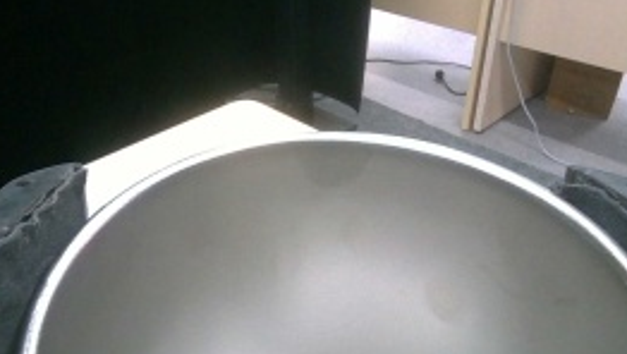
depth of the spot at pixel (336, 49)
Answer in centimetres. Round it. 158
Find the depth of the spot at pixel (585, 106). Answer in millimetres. 1907
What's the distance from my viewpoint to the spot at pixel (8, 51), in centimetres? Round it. 89
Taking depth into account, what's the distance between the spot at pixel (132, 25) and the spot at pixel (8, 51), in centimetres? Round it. 27
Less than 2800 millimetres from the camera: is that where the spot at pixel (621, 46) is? yes
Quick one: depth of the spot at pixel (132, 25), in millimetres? 1072
